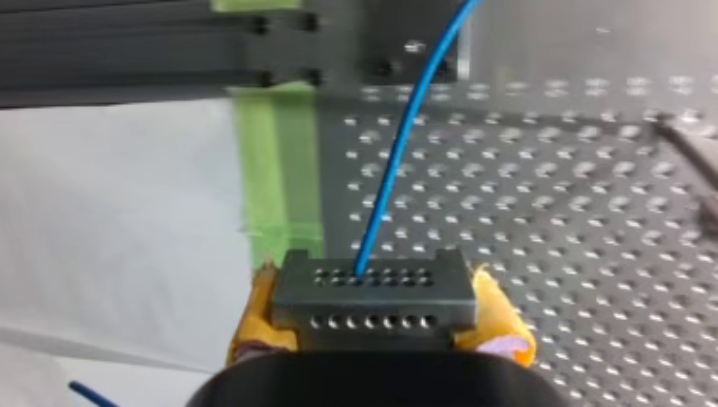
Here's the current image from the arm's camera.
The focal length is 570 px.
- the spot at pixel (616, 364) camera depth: 35.4 centimetres.
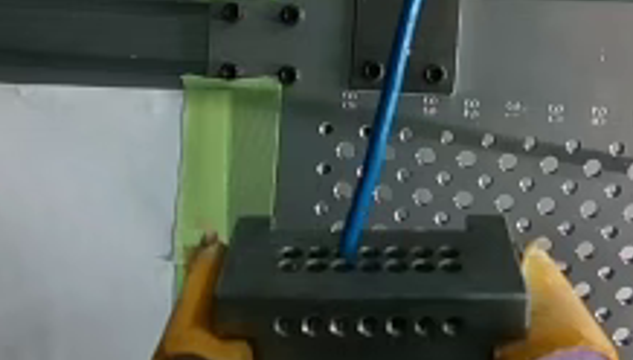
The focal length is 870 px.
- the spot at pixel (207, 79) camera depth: 43.9 centimetres.
